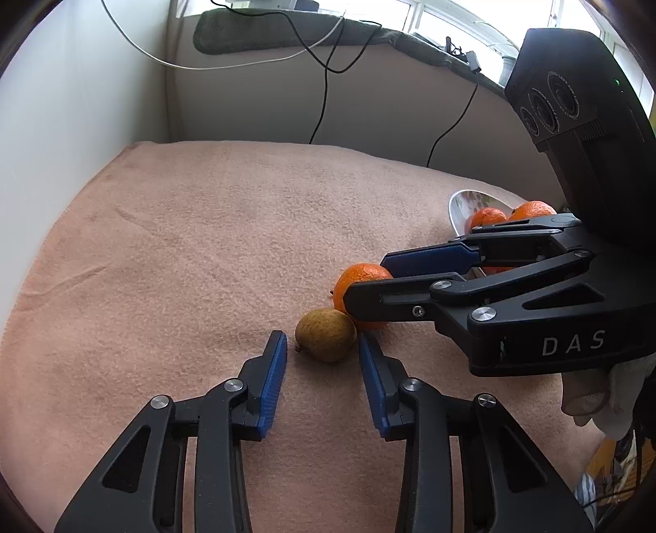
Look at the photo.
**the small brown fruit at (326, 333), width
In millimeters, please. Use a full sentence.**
To grasp the small brown fruit at (326, 333), the gripper must open about 27 millimeters.

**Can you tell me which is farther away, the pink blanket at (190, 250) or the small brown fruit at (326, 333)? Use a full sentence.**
In terms of distance to the camera, between the pink blanket at (190, 250) and the small brown fruit at (326, 333) the larger belongs to the pink blanket.

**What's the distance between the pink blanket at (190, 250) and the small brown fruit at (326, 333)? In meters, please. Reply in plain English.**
Straight-line distance, the pink blanket at (190, 250) to the small brown fruit at (326, 333): 0.107 meters.

